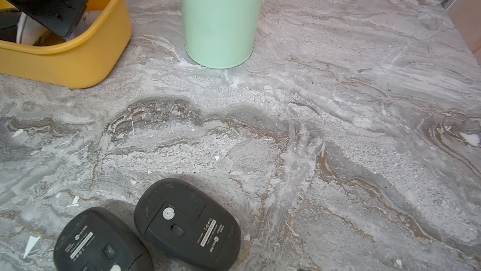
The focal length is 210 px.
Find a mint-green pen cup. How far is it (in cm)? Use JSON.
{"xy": [220, 7], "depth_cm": 23.6}
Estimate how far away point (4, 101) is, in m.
0.273
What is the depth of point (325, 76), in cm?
30.0
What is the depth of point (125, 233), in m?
0.174
